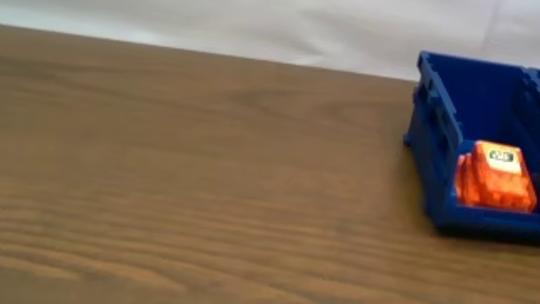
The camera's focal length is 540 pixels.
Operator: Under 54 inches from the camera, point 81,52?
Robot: Yes
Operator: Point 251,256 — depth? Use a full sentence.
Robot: The range from the camera to point 251,256 is 13.8 inches.
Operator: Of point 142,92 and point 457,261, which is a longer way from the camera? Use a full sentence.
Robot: Out of point 142,92 and point 457,261, the one further from the camera is point 142,92.
